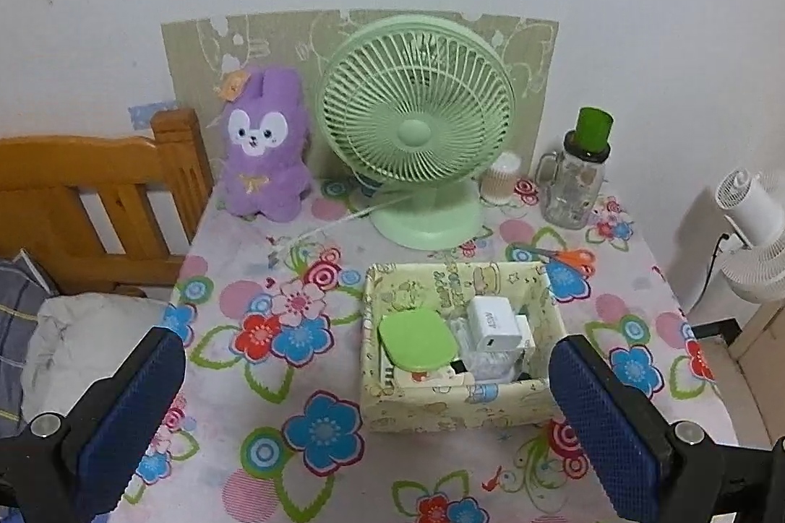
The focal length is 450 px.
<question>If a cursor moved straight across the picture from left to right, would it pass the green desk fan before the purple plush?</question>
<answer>no</answer>
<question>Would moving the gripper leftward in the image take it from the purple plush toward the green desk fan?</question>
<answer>no</answer>
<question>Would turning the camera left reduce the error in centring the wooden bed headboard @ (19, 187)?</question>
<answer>yes</answer>
